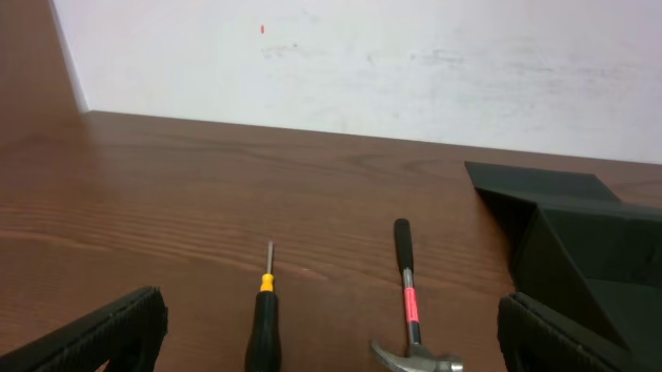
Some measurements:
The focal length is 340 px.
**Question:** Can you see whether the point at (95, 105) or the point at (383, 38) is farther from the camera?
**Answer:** The point at (95, 105).

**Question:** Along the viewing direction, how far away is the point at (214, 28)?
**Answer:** Approximately 564 mm.

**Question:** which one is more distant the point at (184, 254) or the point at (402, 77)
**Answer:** The point at (402, 77).

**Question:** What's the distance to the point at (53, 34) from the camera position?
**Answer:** Approximately 602 mm.

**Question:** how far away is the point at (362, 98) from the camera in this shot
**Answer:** Approximately 583 mm.

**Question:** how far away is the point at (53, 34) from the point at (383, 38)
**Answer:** Approximately 577 mm.

